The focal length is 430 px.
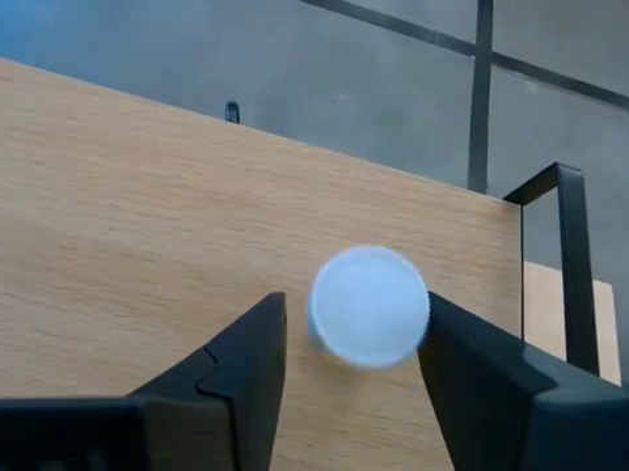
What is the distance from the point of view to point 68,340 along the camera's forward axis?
5.22 inches

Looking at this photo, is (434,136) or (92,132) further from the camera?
(434,136)

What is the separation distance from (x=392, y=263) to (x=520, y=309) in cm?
10.7

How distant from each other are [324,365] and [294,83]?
1.43m

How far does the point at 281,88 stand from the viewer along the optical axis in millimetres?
1434

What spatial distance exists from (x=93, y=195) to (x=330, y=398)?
0.11m

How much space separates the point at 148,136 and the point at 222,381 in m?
0.13

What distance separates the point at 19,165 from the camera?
14.9 centimetres

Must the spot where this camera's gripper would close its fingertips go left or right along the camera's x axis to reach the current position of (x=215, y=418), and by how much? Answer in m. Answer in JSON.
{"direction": "left", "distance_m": 0.023}

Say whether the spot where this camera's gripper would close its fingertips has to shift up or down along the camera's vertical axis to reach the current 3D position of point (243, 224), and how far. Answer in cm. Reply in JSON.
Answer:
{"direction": "up", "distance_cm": 2.3}

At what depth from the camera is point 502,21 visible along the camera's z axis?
5.942ft

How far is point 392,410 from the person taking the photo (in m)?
0.14

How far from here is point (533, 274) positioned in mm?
354

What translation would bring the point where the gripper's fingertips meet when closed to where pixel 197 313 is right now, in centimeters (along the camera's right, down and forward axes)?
(-5.1, 0.8, 3.5)

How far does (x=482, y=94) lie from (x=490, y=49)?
26.1 centimetres

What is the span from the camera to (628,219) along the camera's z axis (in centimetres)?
154.1

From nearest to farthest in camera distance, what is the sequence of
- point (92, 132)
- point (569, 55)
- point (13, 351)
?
1. point (13, 351)
2. point (92, 132)
3. point (569, 55)

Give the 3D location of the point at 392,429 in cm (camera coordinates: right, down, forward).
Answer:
(2.6, 6.6, 14.3)

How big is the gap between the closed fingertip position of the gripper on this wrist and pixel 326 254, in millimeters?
53

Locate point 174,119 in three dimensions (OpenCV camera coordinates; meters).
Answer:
(-0.055, -0.046, 0.168)

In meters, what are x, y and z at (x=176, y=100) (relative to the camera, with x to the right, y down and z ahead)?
(-0.434, -0.425, 1.329)

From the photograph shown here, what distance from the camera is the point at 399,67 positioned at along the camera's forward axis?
1584mm

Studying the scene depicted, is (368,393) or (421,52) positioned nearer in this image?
(368,393)

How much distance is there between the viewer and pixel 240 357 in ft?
0.23

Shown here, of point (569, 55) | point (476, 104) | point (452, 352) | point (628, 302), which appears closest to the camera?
point (452, 352)

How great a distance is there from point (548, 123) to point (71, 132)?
183.9cm
